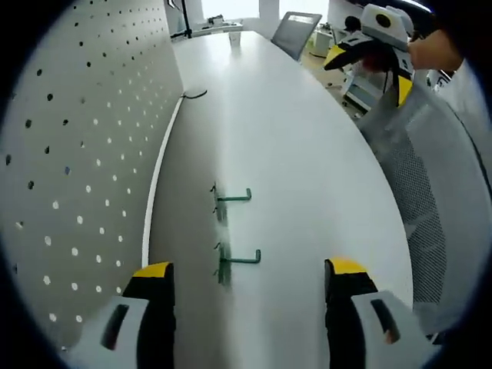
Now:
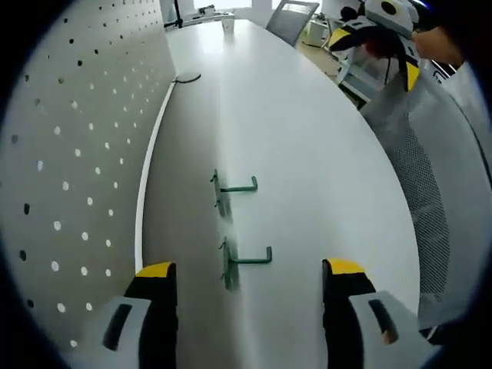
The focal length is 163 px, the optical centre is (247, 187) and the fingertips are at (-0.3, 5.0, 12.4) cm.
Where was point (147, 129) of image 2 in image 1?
[157, 143]
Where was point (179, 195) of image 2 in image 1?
[183, 202]
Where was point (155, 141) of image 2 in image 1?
[164, 154]
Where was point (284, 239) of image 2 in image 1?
[273, 243]
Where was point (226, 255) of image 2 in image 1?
[219, 254]
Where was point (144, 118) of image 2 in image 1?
[154, 133]
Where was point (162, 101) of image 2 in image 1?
[170, 117]
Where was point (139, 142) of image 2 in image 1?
[150, 155]
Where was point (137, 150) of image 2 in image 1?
[147, 161]
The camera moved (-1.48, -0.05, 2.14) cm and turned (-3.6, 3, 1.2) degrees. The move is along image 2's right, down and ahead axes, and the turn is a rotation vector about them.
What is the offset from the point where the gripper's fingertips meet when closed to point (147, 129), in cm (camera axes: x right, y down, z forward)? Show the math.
In image 1: (157, 143)
Lens distortion: too large to triangulate
Estimated depth ≈ 17.3 cm
Right of the camera ≈ -13.1 cm
Down from the camera ≈ -7.6 cm
From the fingertips = (right, down, depth) - fingertips = (-13.1, -7.6, 17.3) - (-0.3, 5.0, 12.4) = (-12.8, -12.6, 4.9) cm
Between the fingers? no
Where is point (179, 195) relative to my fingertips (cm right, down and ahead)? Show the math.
In image 1: (183, 202)
Lens distortion: small
With the camera's turn undone = (183, 202) rotated by (3.6, -3, -1.2) degrees = (173, 193)
Parallax in x = 173 - 179 = -6 px, too small to triangulate
Estimated depth ≈ 16.0 cm
Right of the camera ≈ -7.1 cm
Down from the camera ≈ 0.8 cm
From the fingertips = (right, down, depth) - fingertips = (-7.1, 0.8, 16.0) - (-0.3, 5.0, 12.4) = (-6.8, -4.2, 3.6) cm
Between the fingers? no
